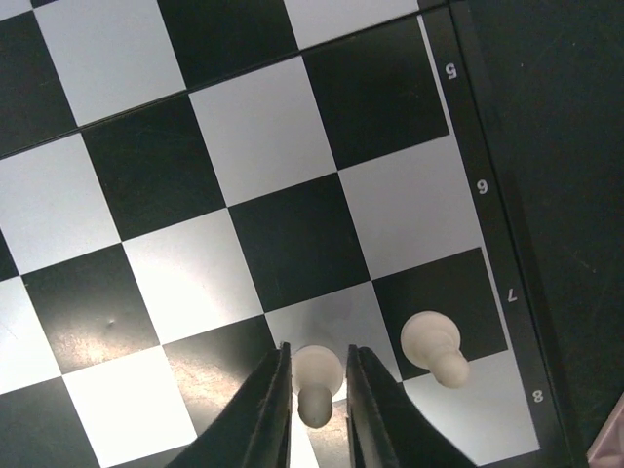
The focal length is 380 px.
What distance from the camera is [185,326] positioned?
10.9cm

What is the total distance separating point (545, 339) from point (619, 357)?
3.8 centimetres

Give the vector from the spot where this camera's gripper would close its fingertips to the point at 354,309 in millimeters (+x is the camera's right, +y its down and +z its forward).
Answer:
(10, -12, 12)

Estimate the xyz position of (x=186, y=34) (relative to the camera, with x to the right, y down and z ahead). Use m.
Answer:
(-0.032, -0.053, 0.099)

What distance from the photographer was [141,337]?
10.9 cm

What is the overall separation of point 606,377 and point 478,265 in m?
0.07

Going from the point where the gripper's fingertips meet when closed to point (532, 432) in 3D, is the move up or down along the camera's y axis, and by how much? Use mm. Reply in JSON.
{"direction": "down", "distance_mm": 25}

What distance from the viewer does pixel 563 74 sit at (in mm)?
113

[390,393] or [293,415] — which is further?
[293,415]

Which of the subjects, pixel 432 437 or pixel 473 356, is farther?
pixel 473 356

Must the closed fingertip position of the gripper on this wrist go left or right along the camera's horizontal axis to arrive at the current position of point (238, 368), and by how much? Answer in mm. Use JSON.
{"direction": "left", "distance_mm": 23}

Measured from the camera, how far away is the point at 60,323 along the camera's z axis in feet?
0.36

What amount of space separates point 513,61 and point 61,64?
0.13 m

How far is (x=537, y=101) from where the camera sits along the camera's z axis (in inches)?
4.49

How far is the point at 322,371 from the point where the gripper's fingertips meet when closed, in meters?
0.008

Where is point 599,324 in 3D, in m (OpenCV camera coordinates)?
(0.094, 0.029, 0.122)

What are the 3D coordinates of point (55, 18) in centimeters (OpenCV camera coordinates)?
(-6.6, -5.7, 9.9)

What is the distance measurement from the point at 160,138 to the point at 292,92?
38mm

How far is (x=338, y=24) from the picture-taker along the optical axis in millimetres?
98

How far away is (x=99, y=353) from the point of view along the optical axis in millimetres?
110

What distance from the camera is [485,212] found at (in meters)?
0.10

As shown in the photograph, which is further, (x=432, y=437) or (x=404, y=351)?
(x=404, y=351)

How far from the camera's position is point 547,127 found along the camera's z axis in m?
0.12

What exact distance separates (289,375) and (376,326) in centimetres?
3.3

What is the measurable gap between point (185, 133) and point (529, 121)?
0.10 m
